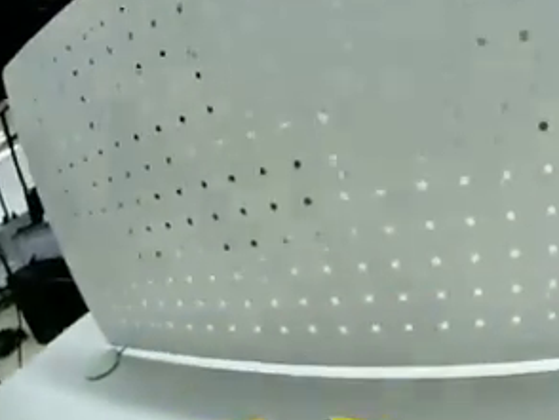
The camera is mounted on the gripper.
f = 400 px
- larger camera distance the spot at (527, 99) or the spot at (316, 208): the spot at (316, 208)
- range to the spot at (495, 177): 8 inches
- depth excess of the spot at (63, 371) over the spot at (432, 215): 8 inches
- closer to viewer the spot at (455, 398) vs the spot at (303, 316): the spot at (455, 398)
- distance between the spot at (495, 177) and the spot at (455, 398): 6 inches
